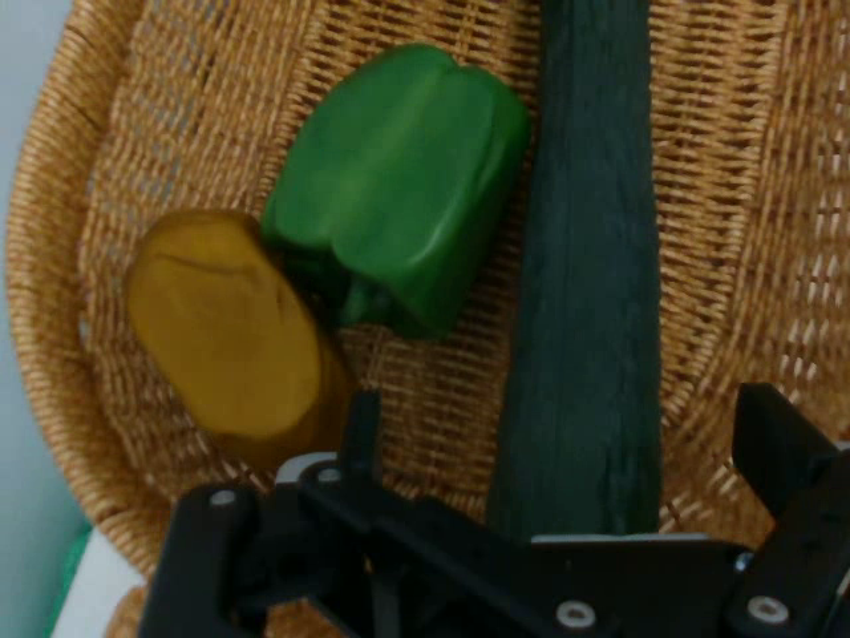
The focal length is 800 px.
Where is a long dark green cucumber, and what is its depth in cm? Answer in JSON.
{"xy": [585, 307], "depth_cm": 20.0}
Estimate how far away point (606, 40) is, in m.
0.232
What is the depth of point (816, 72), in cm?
28.1
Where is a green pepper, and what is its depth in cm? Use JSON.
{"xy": [397, 185], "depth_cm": 22.7}
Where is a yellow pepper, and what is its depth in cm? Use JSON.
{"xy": [234, 332], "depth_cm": 22.6}
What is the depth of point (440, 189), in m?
0.227
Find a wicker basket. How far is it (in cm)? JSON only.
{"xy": [744, 200], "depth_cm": 27.6}
